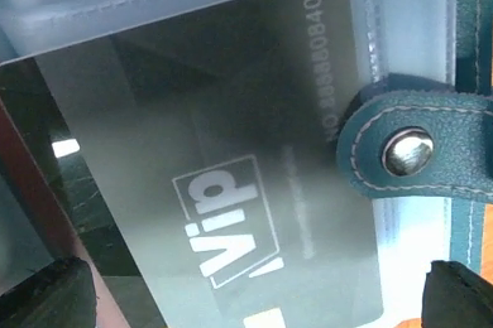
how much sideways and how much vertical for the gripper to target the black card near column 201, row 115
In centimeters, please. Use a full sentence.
You point straight at the black card after moving 0.9 centimeters left and 3.7 centimeters up.

